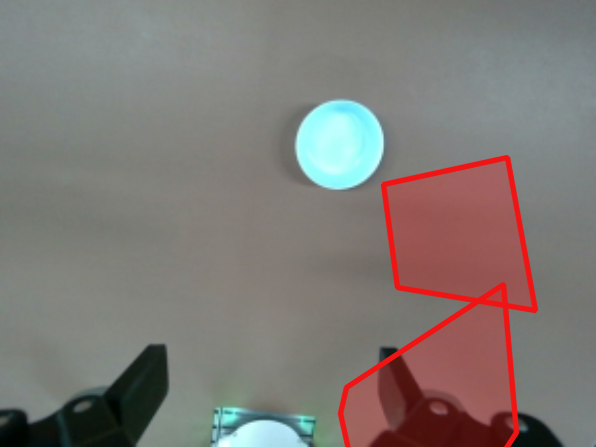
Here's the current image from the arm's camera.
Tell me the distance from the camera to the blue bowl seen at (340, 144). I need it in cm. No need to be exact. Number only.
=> 53
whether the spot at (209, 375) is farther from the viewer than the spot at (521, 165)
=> yes
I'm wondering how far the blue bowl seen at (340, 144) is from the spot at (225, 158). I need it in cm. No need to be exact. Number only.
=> 17
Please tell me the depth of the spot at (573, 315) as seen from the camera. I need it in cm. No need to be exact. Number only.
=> 61
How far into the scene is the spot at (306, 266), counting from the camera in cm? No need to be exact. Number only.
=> 58
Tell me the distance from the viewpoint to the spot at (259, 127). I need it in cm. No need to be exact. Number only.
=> 52
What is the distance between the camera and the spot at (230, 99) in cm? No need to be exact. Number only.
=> 51
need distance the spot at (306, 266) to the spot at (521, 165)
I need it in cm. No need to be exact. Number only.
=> 36
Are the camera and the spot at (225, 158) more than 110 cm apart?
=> no
